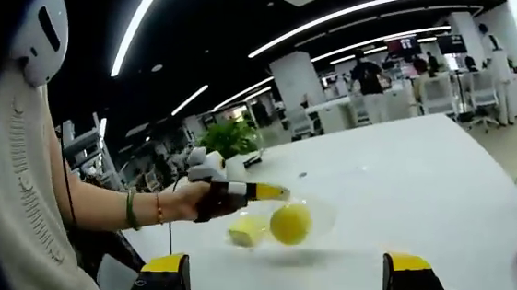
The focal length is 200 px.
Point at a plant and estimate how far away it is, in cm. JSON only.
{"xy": [231, 138], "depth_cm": 96.1}
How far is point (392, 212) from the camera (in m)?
0.373
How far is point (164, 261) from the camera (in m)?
0.089
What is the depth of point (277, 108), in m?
5.541
